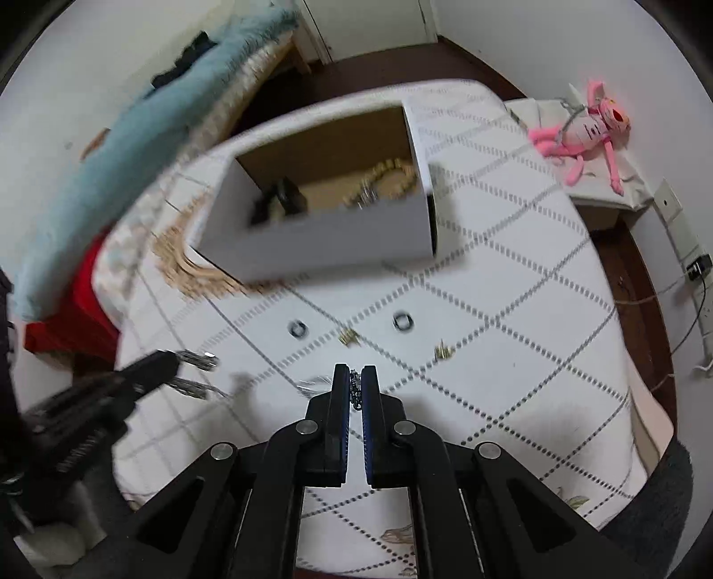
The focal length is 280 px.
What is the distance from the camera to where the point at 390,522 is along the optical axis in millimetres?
139

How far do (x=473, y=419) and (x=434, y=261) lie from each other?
0.12 m

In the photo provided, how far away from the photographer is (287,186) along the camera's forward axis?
24.0 centimetres

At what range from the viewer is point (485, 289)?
181 mm

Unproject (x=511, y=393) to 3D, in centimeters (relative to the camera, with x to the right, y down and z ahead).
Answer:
(10.2, 5.9, 15.0)

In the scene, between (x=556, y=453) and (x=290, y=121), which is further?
(x=290, y=121)

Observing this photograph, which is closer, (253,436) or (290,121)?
(253,436)

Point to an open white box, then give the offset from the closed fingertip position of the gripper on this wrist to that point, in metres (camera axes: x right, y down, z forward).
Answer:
[321,245], offset (-0.024, -0.076, 0.060)

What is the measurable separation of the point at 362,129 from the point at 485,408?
0.24 m

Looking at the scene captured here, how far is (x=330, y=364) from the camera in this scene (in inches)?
7.66

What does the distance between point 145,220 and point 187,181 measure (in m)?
0.12

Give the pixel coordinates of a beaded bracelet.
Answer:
[392,176]

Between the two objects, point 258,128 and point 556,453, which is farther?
point 258,128

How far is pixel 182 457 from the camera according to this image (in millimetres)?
197

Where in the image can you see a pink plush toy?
(588, 129)

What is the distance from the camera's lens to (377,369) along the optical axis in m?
0.18

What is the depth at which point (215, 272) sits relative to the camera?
0.27 m

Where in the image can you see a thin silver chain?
(355, 390)

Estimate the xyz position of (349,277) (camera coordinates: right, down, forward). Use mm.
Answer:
(-4, -20, 218)

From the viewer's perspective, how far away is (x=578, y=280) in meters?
0.16

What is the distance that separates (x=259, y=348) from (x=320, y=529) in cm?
15.4
